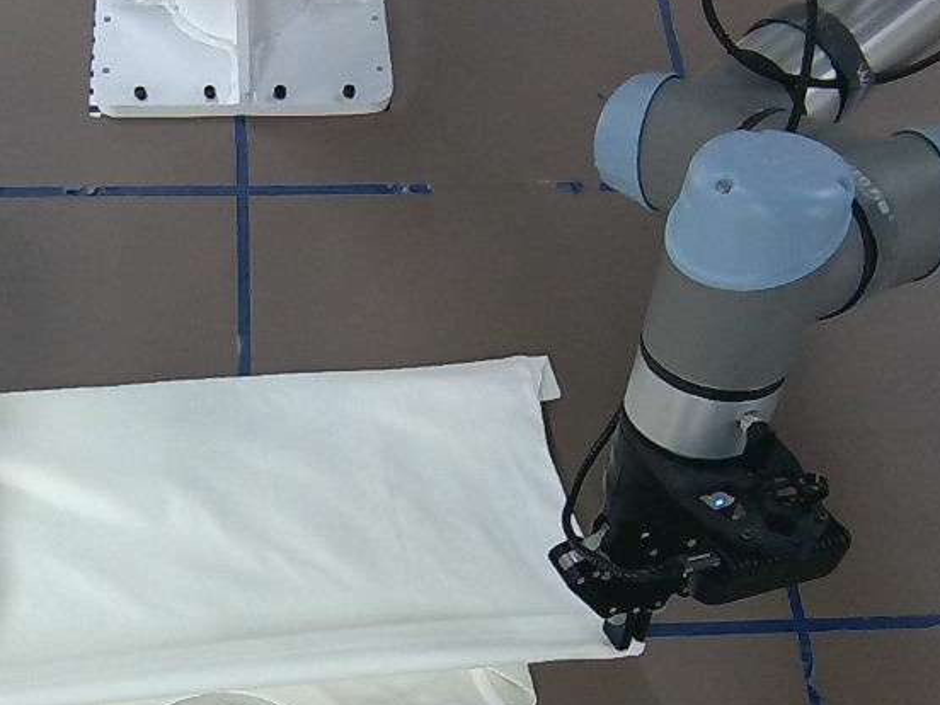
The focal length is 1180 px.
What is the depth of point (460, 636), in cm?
75.9
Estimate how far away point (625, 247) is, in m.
0.998
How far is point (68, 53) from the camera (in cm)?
105.6
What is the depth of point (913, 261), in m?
0.579
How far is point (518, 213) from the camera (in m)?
1.008
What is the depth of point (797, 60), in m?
0.669
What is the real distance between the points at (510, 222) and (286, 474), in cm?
31.5
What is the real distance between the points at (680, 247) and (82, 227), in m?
0.573
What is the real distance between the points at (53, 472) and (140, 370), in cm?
11.9
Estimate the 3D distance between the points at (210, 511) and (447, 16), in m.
0.546
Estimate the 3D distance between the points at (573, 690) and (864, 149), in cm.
40.7
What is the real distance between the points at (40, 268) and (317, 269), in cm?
22.7
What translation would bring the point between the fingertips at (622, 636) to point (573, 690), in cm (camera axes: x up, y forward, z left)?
-4.7, 7.0, 1.8
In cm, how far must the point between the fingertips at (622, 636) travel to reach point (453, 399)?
23.0
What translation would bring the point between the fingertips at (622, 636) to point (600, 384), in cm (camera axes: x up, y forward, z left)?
17.9, 17.2, -2.5
